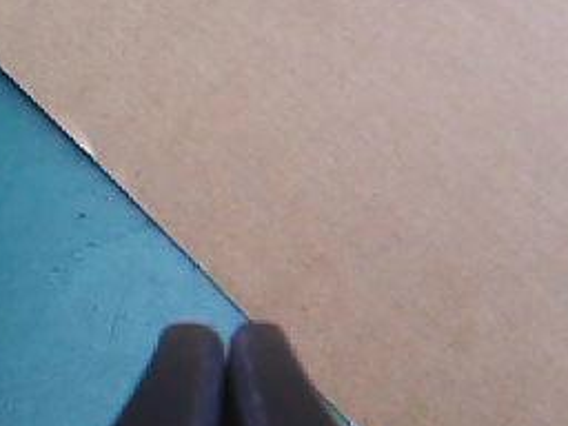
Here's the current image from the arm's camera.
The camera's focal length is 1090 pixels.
Operator: Range to the surface at [16, 1]?
Robot: The camera is 29.3 centimetres from the surface at [16, 1].
Operator: Depth reading at the box lid near [502, 34]?
Robot: Close to 29.2 centimetres.
Operator: From the viewpoint of this shot, is the surface at [340, 54] under 65 centimetres away? Yes or no?
Robot: Yes.
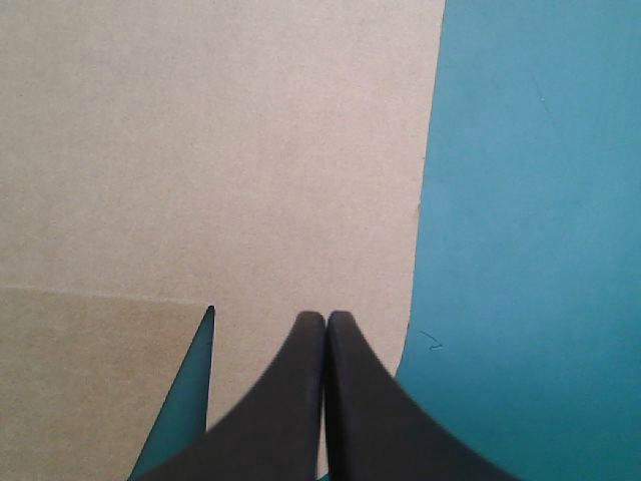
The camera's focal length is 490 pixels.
Operator: Range to the brown board near [201, 149]?
Robot: The camera is 24.7 centimetres from the brown board near [201, 149].
Operator: Depth reading at the surface at [196, 287]?
Robot: Close to 24.6 centimetres.
Operator: From the viewpoint of this shot, is the surface at [469, 355] under 40 centimetres away? Yes or no?
Robot: Yes.
